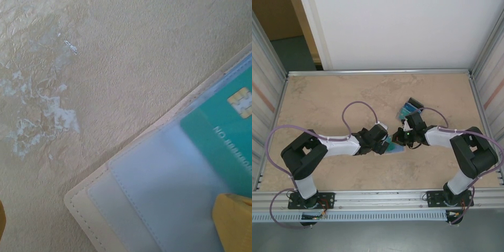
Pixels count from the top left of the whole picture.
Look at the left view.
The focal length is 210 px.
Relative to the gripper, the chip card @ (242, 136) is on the right.
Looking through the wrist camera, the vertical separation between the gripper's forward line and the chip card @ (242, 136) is 26 mm up.
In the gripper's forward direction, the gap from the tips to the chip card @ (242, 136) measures 17 mm.
